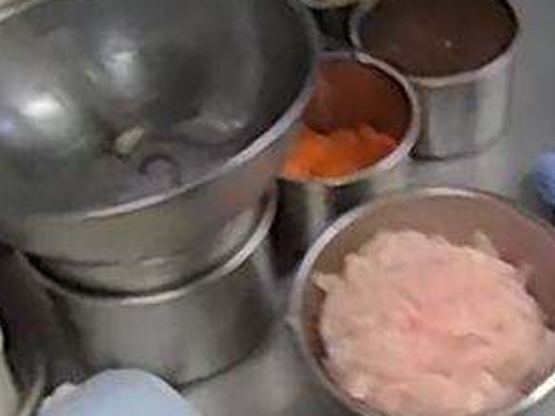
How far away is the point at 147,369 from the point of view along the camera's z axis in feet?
2.429

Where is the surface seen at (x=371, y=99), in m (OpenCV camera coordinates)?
(0.065, -0.075, 0.799)

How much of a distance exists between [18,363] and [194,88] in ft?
0.666

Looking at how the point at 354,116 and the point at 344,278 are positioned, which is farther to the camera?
the point at 354,116

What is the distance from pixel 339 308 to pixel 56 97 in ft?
0.676

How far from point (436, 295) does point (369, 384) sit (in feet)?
0.208

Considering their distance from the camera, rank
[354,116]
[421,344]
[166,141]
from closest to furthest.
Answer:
[421,344]
[166,141]
[354,116]

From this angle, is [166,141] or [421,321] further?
[166,141]

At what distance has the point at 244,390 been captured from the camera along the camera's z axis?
84.0 centimetres

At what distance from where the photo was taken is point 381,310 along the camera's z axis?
654mm

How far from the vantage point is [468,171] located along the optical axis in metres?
0.841

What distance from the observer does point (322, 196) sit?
0.742m

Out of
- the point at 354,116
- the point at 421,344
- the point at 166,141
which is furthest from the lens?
the point at 354,116

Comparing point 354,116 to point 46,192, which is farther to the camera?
point 354,116

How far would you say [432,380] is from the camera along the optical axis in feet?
2.068

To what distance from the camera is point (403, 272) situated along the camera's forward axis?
0.671 meters

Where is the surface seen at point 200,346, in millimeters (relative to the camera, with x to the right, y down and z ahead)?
(-48, 88, 749)

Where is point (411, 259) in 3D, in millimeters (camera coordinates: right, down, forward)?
(79, 30, 682)

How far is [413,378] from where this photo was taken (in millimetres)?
625

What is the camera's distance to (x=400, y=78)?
2.570 feet

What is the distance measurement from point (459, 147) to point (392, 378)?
0.829 ft

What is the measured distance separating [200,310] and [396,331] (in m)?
0.150

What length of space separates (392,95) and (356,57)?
0.036 m
